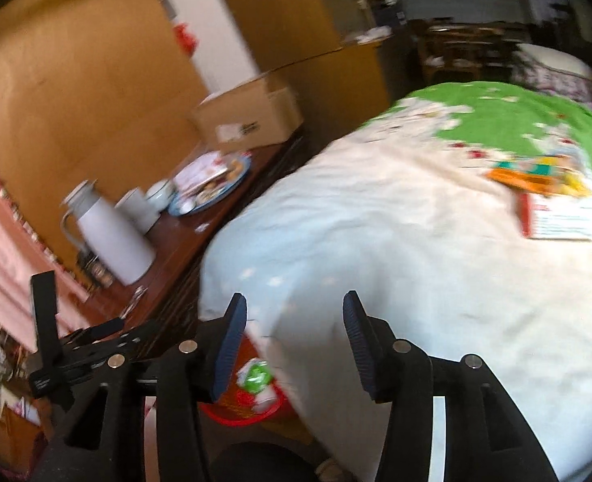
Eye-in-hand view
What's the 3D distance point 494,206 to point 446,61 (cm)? 171.2
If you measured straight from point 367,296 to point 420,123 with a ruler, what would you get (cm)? 37.5
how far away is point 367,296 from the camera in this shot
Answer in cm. 22.2
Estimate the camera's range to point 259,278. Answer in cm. 29.2
